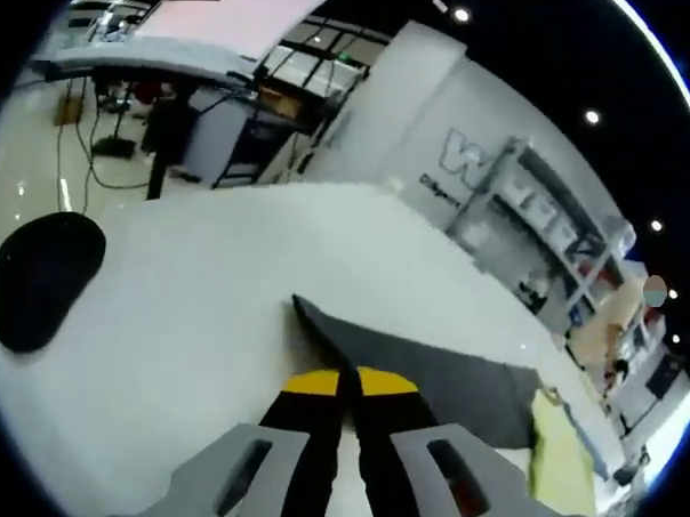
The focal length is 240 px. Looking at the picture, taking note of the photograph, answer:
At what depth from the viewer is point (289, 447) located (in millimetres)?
49

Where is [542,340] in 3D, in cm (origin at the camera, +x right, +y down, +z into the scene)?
(70.8, 29.4, 62.3)

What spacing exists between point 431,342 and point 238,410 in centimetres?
20.5

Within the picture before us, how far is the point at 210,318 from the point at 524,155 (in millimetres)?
2656

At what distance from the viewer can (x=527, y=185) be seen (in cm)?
165.7

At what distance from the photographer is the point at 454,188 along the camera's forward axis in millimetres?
2391

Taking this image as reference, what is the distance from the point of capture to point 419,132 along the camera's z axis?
2.30 m

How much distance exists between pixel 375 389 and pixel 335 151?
2.58 meters

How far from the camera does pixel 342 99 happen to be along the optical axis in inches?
79.78

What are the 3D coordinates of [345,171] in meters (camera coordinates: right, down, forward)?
(0.004, -0.906, 2.431)

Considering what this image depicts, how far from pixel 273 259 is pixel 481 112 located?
2.88 metres

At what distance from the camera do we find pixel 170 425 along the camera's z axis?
6.7 cm

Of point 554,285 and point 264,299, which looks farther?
point 554,285

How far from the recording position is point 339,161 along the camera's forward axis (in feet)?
7.89

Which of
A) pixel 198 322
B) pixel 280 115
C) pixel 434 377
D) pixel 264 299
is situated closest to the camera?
pixel 198 322

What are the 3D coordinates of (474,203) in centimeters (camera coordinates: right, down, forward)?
(140.4, -59.9, 232.8)

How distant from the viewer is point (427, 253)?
52.9cm

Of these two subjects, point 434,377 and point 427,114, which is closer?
point 434,377

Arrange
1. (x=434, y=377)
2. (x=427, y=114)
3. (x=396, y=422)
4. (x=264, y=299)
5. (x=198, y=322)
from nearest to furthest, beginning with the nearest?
(x=396, y=422) → (x=198, y=322) → (x=264, y=299) → (x=434, y=377) → (x=427, y=114)

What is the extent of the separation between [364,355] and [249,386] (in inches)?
3.57

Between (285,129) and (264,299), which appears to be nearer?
(264,299)

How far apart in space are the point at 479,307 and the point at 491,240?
1659 millimetres

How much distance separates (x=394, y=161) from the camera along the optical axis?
2481 millimetres
